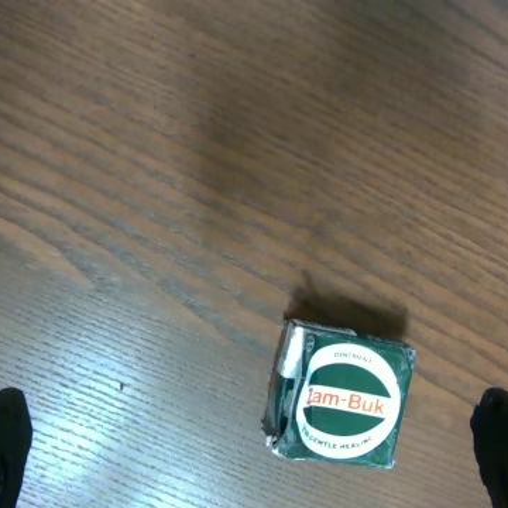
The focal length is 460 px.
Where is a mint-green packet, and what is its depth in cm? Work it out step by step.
Location: (343, 371)
Edges: (324, 460), (351, 330)
Apparent size = sqrt((351 - 324)**2 + (460 - 330)**2) = 133 px
Physical size ~ 6.2 cm
Depth = focal length * physical size / apparent size = 460 * 6.2 / 133 = 21.4 cm
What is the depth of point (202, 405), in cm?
24.0
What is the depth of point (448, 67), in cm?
24.2
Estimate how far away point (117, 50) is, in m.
0.228
